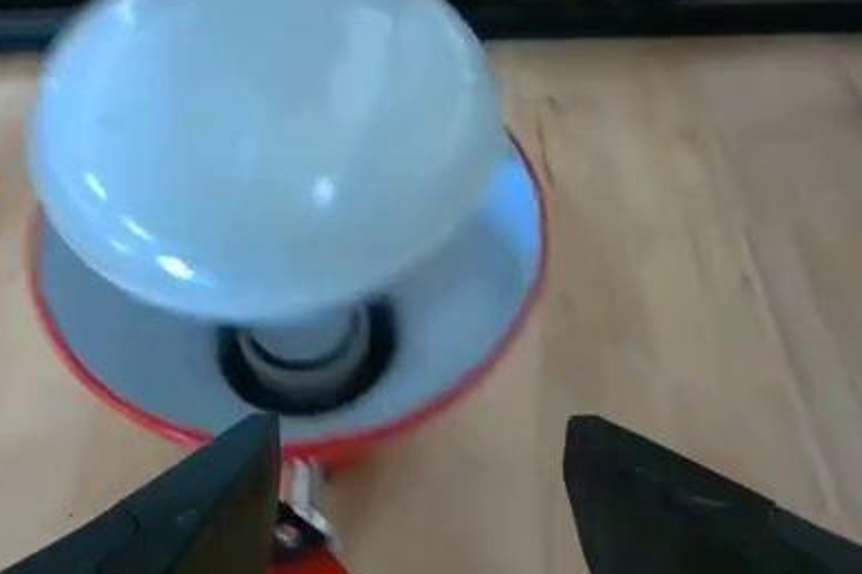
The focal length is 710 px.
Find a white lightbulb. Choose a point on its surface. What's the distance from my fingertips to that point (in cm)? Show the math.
Where the fingertips would meet: pixel (426, 446), depth ≈ 11.0 cm
White lightbulb: pixel (269, 150), depth ≈ 13.4 cm
Ahead = object depth − fingertip depth = 13.4 − 11.0 = 2.4 cm
Right of the fingertips ≈ -2.7 cm
Down from the fingertips ≈ -5.1 cm
Straight-line distance = √(ahead² + right² + down²) = √(2.4² + (-2.7)² + (-5.1)²) = 6.2 cm
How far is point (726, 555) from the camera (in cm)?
6.7
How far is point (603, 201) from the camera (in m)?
0.355
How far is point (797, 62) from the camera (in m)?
0.415
